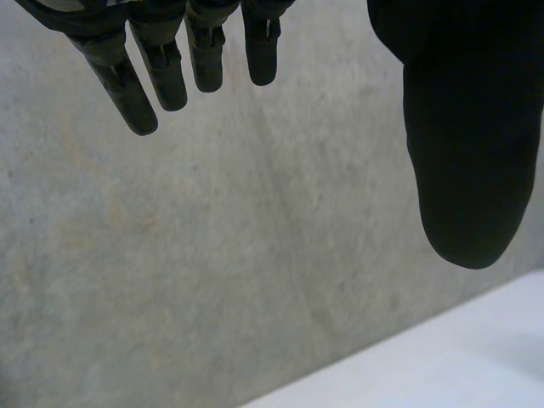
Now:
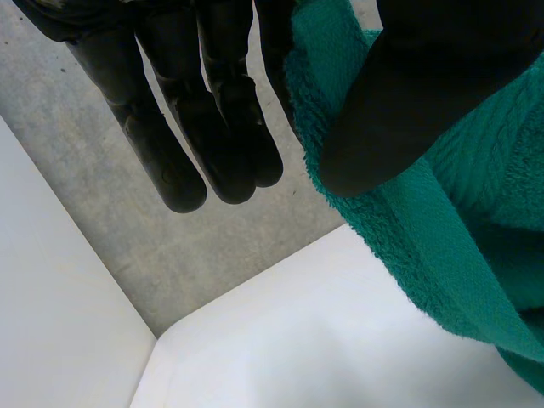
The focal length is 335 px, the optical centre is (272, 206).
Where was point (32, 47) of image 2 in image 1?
[10, 197]
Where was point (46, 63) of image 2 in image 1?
[18, 212]
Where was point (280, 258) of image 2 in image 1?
out of view
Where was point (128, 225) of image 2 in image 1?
[44, 375]
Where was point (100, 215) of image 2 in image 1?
[17, 361]
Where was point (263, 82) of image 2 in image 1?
[209, 261]
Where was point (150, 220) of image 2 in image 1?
[68, 372]
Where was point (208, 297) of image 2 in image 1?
out of view
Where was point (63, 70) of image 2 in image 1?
[31, 220]
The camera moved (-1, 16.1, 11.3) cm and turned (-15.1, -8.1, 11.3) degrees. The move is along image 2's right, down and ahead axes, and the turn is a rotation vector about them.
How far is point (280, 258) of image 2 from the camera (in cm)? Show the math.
In image 1: out of view, so can't triangulate
Depth ≈ 62.9 cm
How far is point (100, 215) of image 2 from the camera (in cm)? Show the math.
In image 1: (17, 361)
Lens distortion: small
Without the rotation = (17, 361) rotated by (15.1, 8.1, -11.3) degrees = (124, 290)
Parallax in y = 290 − 215 = 75 px
Pixels from centre = 290 − 206 = 84 px
Depth = (focal length × move down − pixels from centre × move ahead) / parallax = (335 × 16.1 − 84 × 11.3) / 75 = (5393.5 − 949.2) / 75 = 4444.3 / 75 = 59.3 cm
